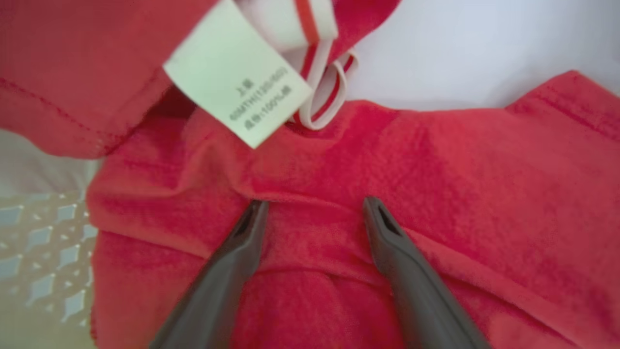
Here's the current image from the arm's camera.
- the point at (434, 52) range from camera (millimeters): 111
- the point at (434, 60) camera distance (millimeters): 113
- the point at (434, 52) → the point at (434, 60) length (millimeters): 4
